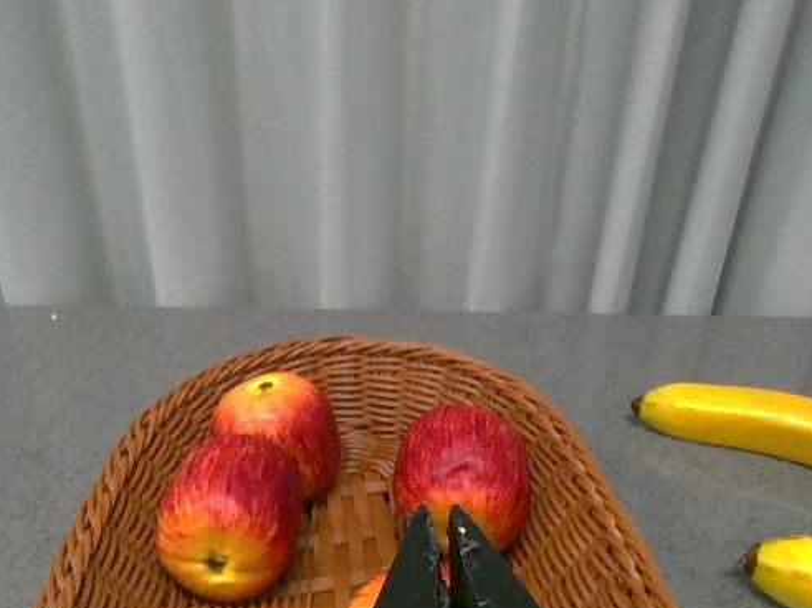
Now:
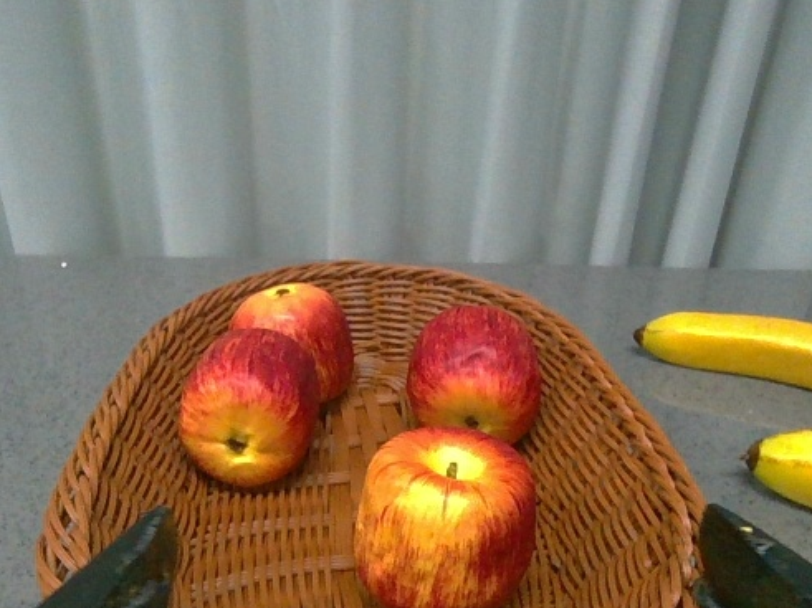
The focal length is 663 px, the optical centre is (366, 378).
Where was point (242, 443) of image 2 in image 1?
[221, 562]
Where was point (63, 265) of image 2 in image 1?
[53, 317]
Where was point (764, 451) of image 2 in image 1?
[762, 558]
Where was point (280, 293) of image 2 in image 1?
[263, 387]
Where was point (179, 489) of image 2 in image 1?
out of view
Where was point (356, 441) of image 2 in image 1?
[342, 539]
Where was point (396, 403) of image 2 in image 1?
[384, 493]
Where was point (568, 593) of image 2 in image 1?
out of view
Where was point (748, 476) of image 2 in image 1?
[746, 579]
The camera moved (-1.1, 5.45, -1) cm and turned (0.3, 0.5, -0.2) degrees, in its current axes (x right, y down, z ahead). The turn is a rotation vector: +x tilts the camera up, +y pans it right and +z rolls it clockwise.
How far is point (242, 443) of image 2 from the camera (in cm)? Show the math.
Same point in image 1: (221, 562)
Lens distortion: small
Without the rotation = (221, 562) rotated by (-0.3, -0.5, 0.2) degrees = (214, 566)
Disparity in y = 566 - 443 = 123 px
Pixels from centre = 566 - 378 = 188 px
Depth = (focal length × move down - pixels from centre × move ahead) / disparity = (663 × 5.45 - 188 × (-1)) / 123 = (3613.35 - (-188)) / 123 = 3801.35 / 123 = 30.9 cm
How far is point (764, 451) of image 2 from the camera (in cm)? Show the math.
Same point in image 1: (762, 558)
Lens distortion: small
Without the rotation = (762, 558) rotated by (-0.3, -0.5, 0.2) degrees = (754, 562)
Disparity in y = 562 - 451 = 111 px
Pixels from centre = 562 - 378 = 184 px
Depth = (focal length × move down - pixels from centre × move ahead) / disparity = (663 × 5.45 - 184 × (-1)) / 111 = (3613.35 - (-184)) / 111 = 3797.35 / 111 = 34.2 cm
